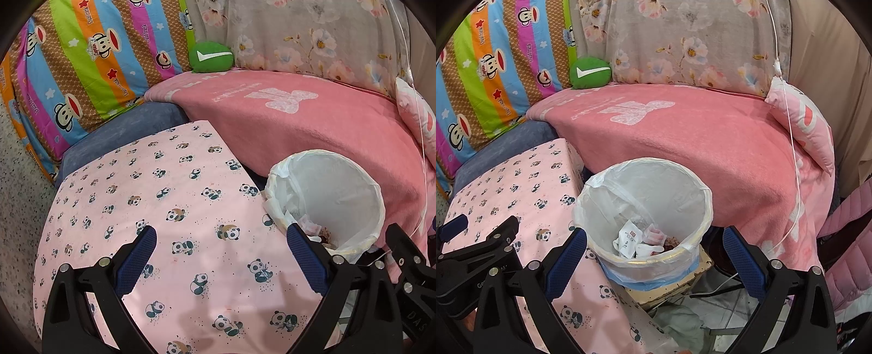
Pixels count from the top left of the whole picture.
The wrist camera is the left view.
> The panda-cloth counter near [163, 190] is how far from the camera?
Looks like 336 mm.
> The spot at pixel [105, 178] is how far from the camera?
Looks like 404 mm.
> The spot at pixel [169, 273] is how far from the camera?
Looks like 211 mm.
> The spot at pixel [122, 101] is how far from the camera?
Looks like 869 mm.
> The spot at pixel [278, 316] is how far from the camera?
Looks like 148 mm.
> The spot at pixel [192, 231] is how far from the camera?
Looks like 261 mm.
